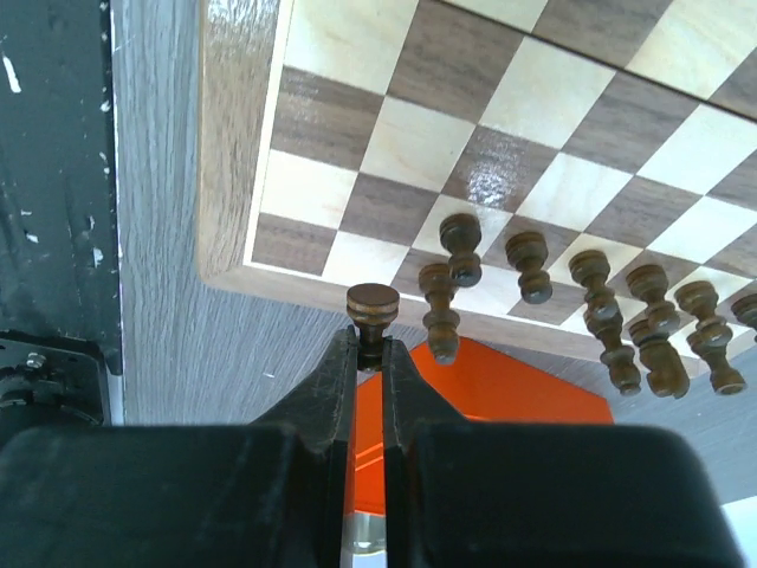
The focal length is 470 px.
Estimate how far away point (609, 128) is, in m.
0.146
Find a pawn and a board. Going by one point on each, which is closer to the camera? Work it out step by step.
Pawn: at (526, 247), depth: about 17.8 cm
Board: at (363, 121), depth: about 14.5 cm
Compare the depths: 14.5 < 17.8
Closer: board
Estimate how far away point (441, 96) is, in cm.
13.8
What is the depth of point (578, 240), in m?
0.185
